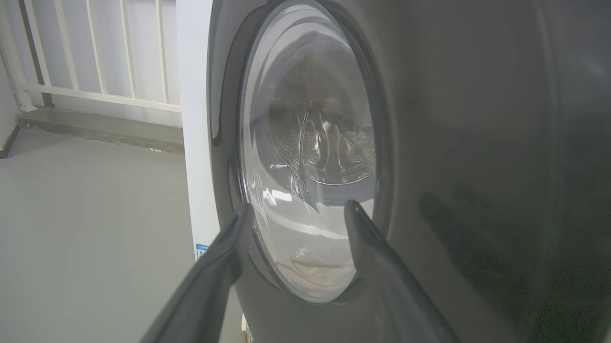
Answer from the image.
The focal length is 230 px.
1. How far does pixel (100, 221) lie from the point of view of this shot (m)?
0.749
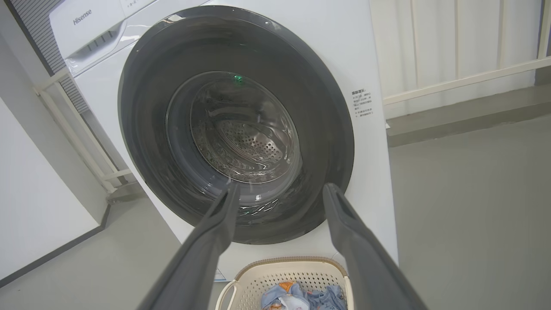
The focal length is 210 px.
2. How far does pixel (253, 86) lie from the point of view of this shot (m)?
0.381
